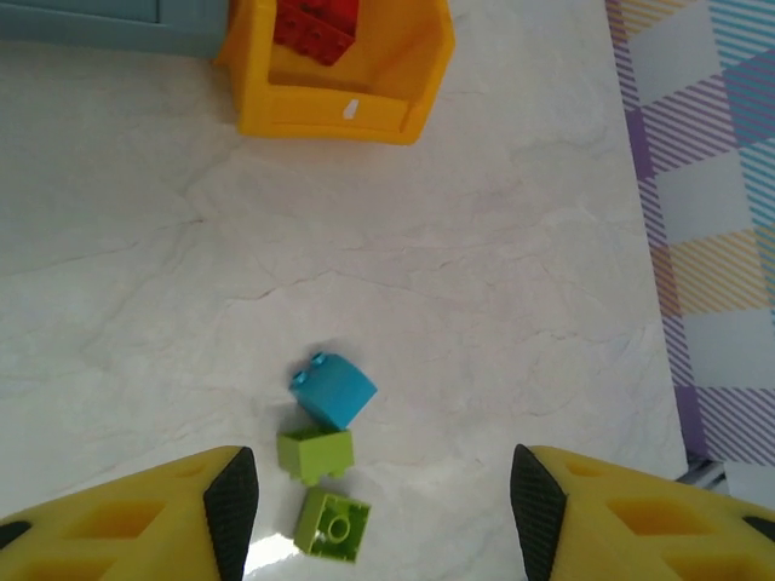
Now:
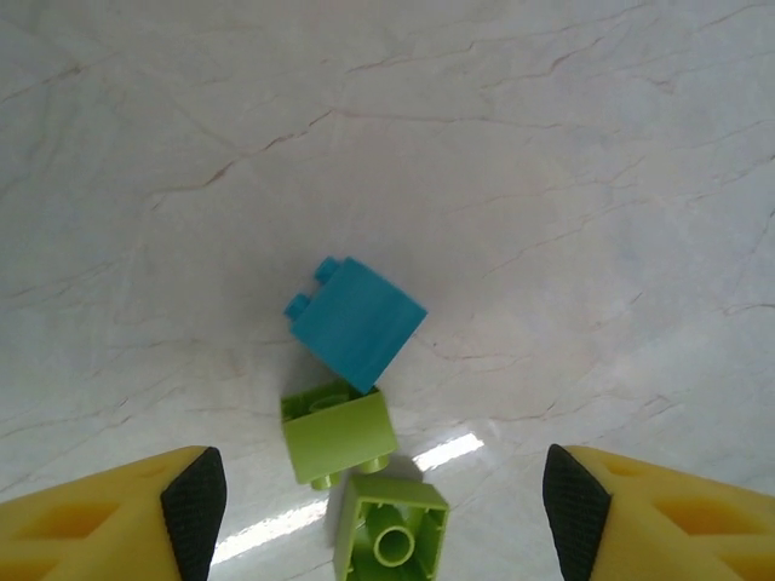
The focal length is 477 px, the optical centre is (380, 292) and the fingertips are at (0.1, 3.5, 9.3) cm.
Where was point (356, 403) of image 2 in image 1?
[337, 436]
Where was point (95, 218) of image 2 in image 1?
[192, 306]
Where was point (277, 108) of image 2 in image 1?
[303, 262]
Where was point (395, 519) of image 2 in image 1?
[341, 511]
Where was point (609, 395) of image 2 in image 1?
[453, 455]
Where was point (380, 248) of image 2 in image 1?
[343, 350]
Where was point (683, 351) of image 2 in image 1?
[490, 434]
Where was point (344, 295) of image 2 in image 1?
[330, 373]
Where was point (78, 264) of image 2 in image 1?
[176, 332]
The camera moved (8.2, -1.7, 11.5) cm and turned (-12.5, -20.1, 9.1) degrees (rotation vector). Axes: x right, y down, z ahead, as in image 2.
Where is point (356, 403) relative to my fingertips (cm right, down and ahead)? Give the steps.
Same point in image 1: (337, 436)
Lens distortion: small
Corrected for the turn = (337, 436) rotated by (12.5, 20.1, -9.1) degrees = (521, 322)
Disparity in x = 521 - 356 = 165 px
Pixels from centre = 521 - 380 = 141 px
Depth = (focal length * move right - pixels from centre * move ahead) / disparity = (477 * 8.2 - 141 * 11.5) / 165 = (3911.4 - 1621.5) / 165 = 2289.9 / 165 = 13.9 cm
Right of the camera = (x - centre x) * depth / focal length = (356 - 380) * 13.9 / 477 = -0.7 cm
Down from the camera = (y - centre y) * depth / focal length = (403 - 292) * 13.9 / 477 = 3.2 cm
From the fingertips = (right, down, depth) - fingertips = (-0.7, 3.2, 13.9) - (0.1, 3.5, 9.3) = (-0.8, -0.3, 4.6) cm
Between the fingers? no
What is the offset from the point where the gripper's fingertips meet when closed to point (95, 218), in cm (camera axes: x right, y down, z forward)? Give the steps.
Same point in image 1: (192, 306)
Lens distortion: small
Corrected for the turn = (192, 306) rotated by (12.5, 20.1, -9.1) degrees = (363, 218)
Disparity in x = 363 - 95 = 268 px
Pixels from centre = 363 - 380 = -17 px
Depth = (focal length * move right - pixels from centre * move ahead) / disparity = (477 * 8.2 - (-17) * 11.5) / 268 = (3911.4 - (-195.5)) / 268 = 4106.9 / 268 = 15.3 cm
Right of the camera ~ -9.3 cm
Down from the camera ~ -2.4 cm
From the fingertips = (right, down, depth) - fingertips = (-9.3, -2.4, 15.3) - (0.1, 3.5, 9.3) = (-9.4, -5.9, 6.0) cm
Between the fingers? no
